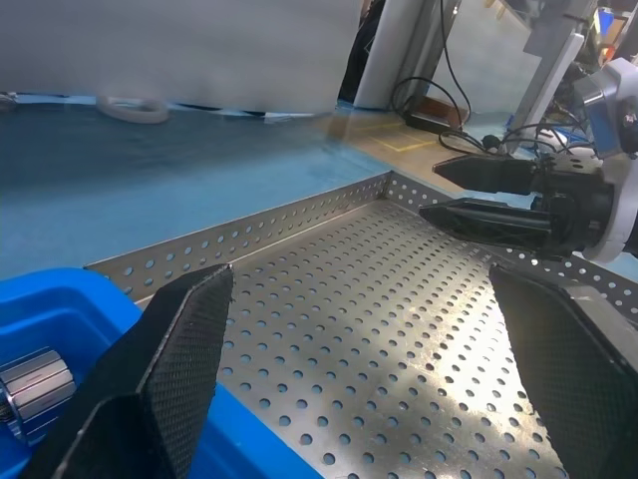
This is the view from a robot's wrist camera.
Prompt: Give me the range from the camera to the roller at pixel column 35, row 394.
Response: Looking through the camera, the roller at pixel column 35, row 394 is about 15.2 centimetres away.

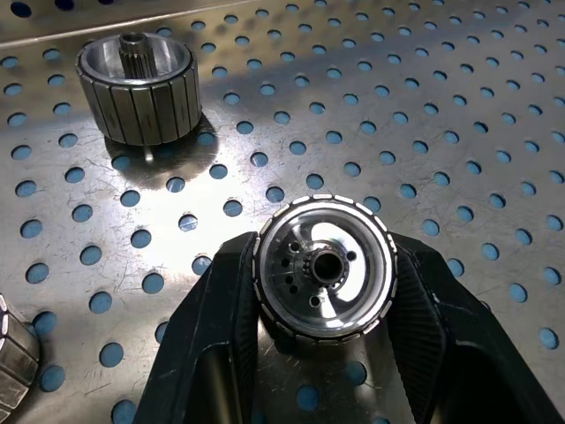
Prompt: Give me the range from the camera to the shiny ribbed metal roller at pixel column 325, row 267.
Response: Looking through the camera, the shiny ribbed metal roller at pixel column 325, row 267 is about 8.4 centimetres away.

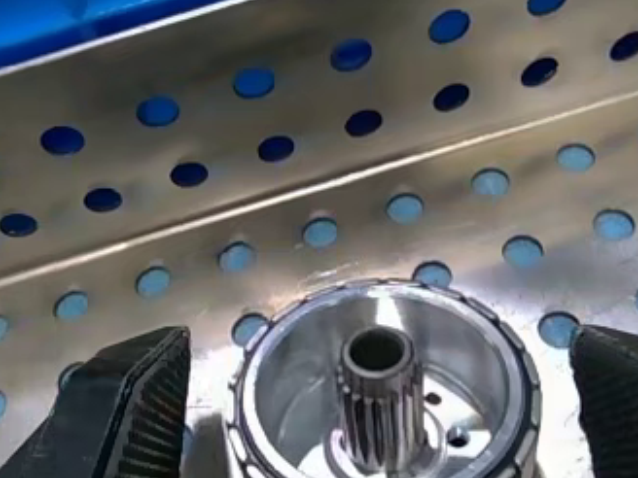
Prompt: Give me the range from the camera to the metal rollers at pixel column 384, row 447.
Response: Looking through the camera, the metal rollers at pixel column 384, row 447 is about 8.5 centimetres away.

